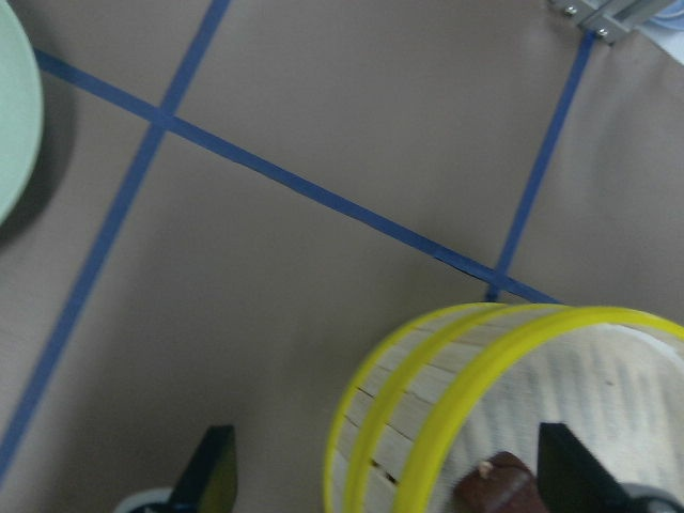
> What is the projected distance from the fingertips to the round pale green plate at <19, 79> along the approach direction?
12.2 cm
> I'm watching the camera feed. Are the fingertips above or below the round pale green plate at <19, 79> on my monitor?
Below
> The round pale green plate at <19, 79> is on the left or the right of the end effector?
Left
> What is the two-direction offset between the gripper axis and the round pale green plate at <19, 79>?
18.9 cm to the left / 14.3 cm up
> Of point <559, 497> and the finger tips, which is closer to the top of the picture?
The finger tips
